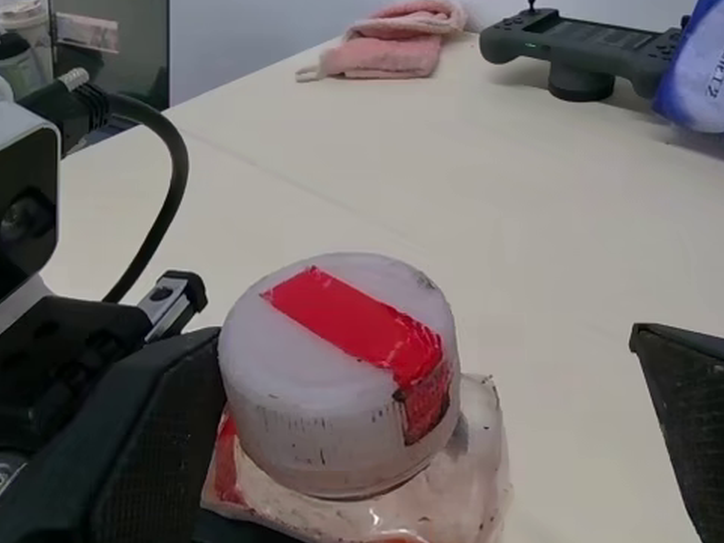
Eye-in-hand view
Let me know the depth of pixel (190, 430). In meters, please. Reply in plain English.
Somewhere near 0.078 metres.
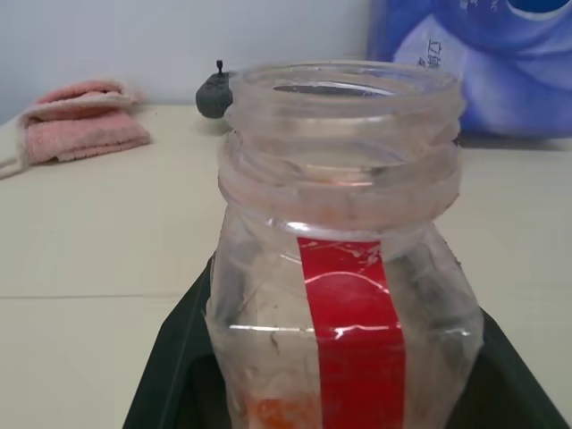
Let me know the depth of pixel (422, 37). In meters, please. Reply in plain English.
Somewhere near 0.374 metres.
